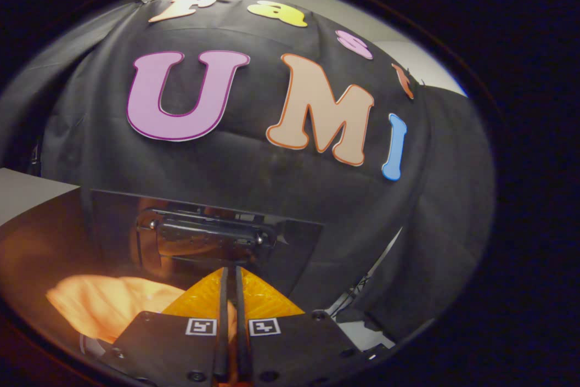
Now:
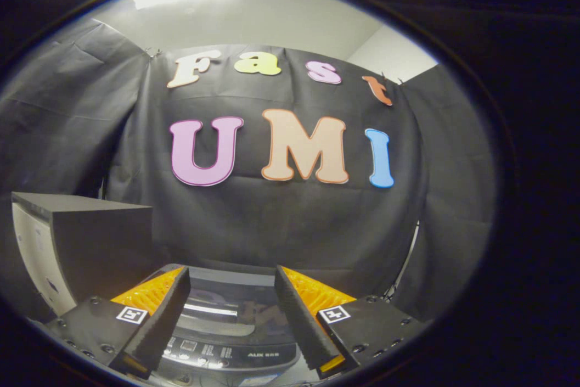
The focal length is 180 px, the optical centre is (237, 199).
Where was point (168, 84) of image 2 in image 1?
[151, 19]
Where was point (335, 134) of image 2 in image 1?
[363, 108]
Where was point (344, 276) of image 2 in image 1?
[329, 270]
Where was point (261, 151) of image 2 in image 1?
[269, 104]
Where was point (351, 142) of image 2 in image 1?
[375, 122]
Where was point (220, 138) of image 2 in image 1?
[208, 76]
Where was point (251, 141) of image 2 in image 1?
[255, 89]
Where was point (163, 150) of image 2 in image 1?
[118, 90]
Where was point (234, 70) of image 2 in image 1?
[246, 10]
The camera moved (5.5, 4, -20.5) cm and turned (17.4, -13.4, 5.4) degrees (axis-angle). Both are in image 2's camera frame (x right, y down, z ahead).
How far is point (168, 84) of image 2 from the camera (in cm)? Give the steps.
In image 1: (151, 19)
Lens distortion: too large to triangulate
Estimated depth ≈ 64.3 cm
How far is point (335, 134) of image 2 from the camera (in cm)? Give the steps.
In image 1: (363, 108)
Lens distortion: too large to triangulate
Estimated depth ≈ 54.7 cm
